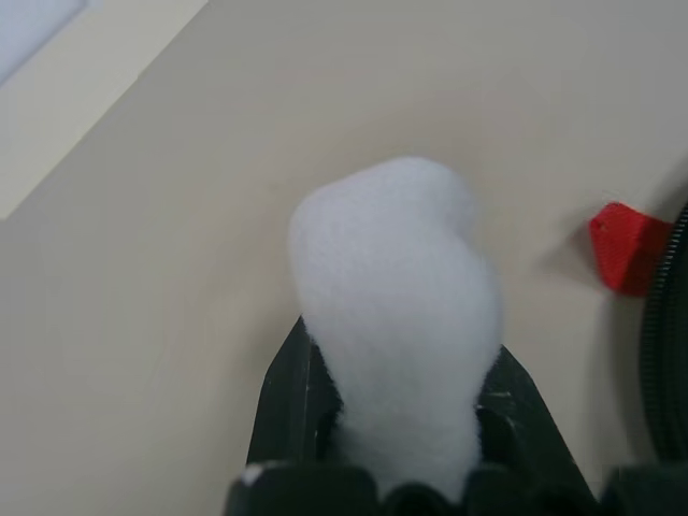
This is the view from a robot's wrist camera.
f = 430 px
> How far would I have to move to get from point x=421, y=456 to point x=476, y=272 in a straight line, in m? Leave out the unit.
0.029
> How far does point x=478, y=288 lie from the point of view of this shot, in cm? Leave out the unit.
6.5
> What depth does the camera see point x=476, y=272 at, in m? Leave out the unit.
0.067
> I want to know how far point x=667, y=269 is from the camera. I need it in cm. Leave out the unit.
11.0
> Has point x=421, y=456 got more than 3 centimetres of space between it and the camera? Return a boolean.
true
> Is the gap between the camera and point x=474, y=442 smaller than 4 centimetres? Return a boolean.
false
